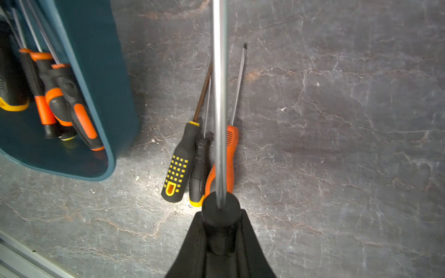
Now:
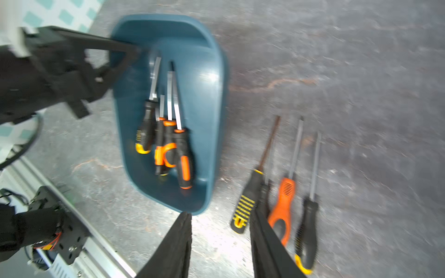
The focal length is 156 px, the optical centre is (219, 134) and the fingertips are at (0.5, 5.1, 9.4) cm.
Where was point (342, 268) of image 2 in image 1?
[293, 217]
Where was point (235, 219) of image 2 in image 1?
[166, 186]
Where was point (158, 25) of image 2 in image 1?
out of view
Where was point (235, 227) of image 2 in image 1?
[166, 196]
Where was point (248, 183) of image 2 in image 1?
[181, 140]
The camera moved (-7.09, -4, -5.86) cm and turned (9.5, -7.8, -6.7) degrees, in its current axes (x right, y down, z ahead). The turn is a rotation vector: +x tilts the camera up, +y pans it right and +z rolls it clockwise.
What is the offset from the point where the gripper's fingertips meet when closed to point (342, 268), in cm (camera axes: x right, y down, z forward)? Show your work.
In image 1: (293, 217)
Lens distortion: small
Without the rotation = (293, 217) rotated by (-9.5, 7.8, 6.7) degrees = (318, 274)
Shift in x = 318 - 342 = -24 px
Pixels from centre = 318 - 219 = 99 px
Depth = (focal length * move right - pixels from centre * move ahead) / shift = (156 * (-7.09) - 99 * (-5.86)) / (-24) = (-1106.04 - (-580.14)) / (-24) = -525.9 / (-24) = 21.9 cm
Right of the camera: about 17.3 cm
Down from the camera: about 17.5 cm
From the fingertips = (right, down, depth) - fingertips = (17.3, 17.5, 21.9) - (0.5, 5.1, 9.4) = (16.8, 12.4, 12.5) cm
Between the fingers? no
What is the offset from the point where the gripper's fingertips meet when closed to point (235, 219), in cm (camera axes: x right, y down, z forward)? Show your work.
In image 1: (166, 186)
Lens distortion: small
Without the rotation = (166, 186) rotated by (-9.5, 7.8, 6.7) degrees = (179, 208)
Shift in x = 179 - 235 = -56 px
Pixels from centre = 179 - 219 = -40 px
Depth = (focal length * move right - pixels from centre * move ahead) / shift = (156 * (-7.09) - (-40) * (-5.86)) / (-56) = (-1106.04 - 234.4) / (-56) = -1340.44 / (-56) = 23.9 cm
Right of the camera: about 2.5 cm
Down from the camera: about 12.1 cm
From the fingertips = (right, down, depth) - fingertips = (2.5, 12.1, 23.9) - (0.5, 5.1, 9.4) = (2.0, 7.0, 14.5) cm
Between the fingers? no
